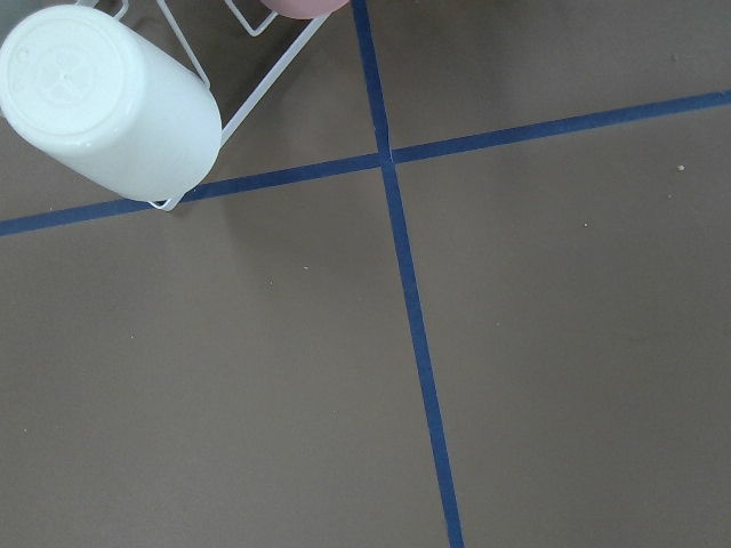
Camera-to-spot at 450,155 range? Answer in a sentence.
The camera is separated from the spot at 450,155 by 360mm.
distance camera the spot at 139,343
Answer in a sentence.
The spot at 139,343 is at a depth of 360mm.
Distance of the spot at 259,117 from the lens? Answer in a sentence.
Looking through the camera, the spot at 259,117 is about 358mm away.
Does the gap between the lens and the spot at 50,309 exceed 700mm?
No
